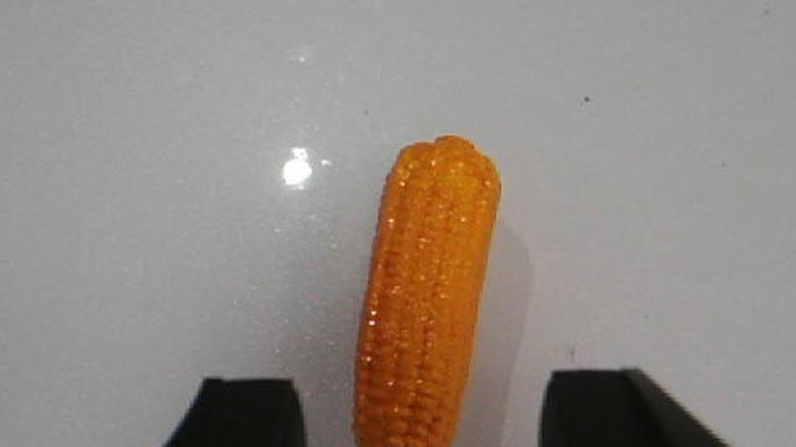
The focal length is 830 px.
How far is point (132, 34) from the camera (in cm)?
41.9
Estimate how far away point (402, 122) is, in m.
0.380
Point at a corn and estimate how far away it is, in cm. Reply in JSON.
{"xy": [441, 195], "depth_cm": 31.0}
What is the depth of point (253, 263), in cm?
35.5
